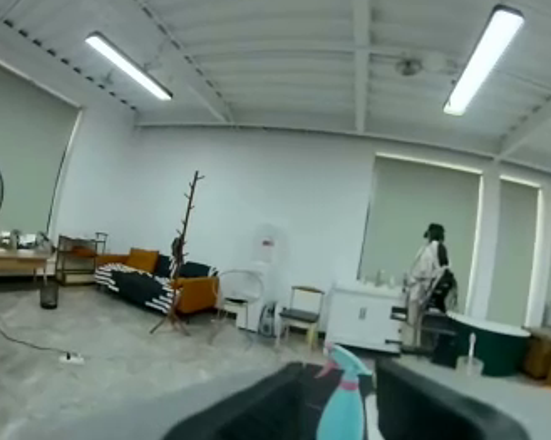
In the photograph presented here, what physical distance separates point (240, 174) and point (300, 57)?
5.714 ft

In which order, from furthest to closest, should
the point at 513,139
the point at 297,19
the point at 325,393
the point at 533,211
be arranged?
the point at 533,211 → the point at 513,139 → the point at 297,19 → the point at 325,393

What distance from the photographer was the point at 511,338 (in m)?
1.73

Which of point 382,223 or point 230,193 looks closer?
point 382,223

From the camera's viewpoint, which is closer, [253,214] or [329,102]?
[329,102]

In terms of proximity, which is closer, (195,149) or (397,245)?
(397,245)

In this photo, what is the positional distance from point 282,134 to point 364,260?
2013 mm

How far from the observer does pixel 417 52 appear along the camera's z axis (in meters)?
1.46

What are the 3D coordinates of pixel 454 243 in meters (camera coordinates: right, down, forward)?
(2.240, 0.280, 2.681)

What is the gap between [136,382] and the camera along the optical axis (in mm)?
1505

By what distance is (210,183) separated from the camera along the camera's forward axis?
360.1cm

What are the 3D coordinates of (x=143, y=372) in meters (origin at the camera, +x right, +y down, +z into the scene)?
(-1.012, 1.083, 1.640)

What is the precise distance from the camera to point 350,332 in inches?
91.97

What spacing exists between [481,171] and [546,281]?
1.80m

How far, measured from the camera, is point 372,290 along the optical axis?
2.45 m

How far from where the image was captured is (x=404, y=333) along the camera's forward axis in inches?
85.92

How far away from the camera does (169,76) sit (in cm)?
283.8

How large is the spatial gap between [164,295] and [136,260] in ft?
3.52

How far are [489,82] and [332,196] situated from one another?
214.5 centimetres

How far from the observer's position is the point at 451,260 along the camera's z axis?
2.67m

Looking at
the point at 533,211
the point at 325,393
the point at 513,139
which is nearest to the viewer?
the point at 325,393

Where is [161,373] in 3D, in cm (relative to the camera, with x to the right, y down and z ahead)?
(-88.4, 111.1, 167.6)

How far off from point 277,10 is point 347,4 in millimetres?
542
